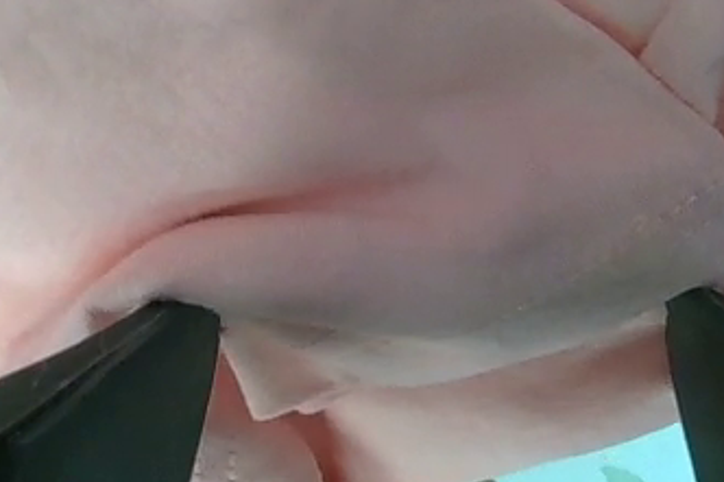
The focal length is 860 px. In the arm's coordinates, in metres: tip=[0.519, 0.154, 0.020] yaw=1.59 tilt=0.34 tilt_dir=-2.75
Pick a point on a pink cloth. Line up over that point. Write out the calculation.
Pink cloth: pixel (426, 14)
Where the gripper would land: (439, 295)
Offset right in the picture ≈ -0.002 m
Offset up in the picture ≈ 0.050 m
Picture right, in the arm's axes = (cos(yaw), sin(yaw)) = (cos(1.59), sin(1.59)) = (-0.019, 1.000)
Picture up, in the arm's axes = (-sin(yaw), cos(yaw)) = (-1.000, -0.019)
Move = offset right · picture right + offset up · picture up = -0.002 · (-0.019, 1.000) + 0.050 · (-1.000, -0.019) = (-0.050, -0.003) m
Goal = tip + move = (0.519, 0.154) + (-0.050, -0.003) = (0.469, 0.151) m
Distance to move = √((-0.050)² + (-0.003)²) = 0.050 m
Lined up before moving (within 0.02 m)? 0.050 ≥ 0.02, so no
